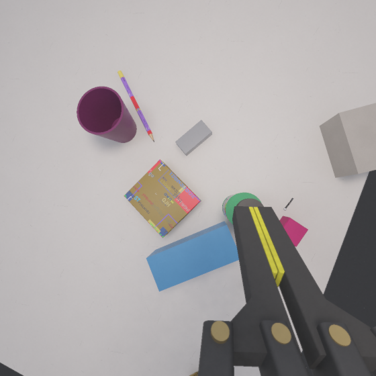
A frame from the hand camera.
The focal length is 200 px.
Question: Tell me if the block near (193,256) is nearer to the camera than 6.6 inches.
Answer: no

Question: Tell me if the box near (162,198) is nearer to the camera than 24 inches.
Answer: yes

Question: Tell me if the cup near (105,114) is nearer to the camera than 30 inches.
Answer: yes

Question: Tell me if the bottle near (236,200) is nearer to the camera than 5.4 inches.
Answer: no

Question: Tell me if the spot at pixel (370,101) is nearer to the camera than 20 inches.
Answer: yes

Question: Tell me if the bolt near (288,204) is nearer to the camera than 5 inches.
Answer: no

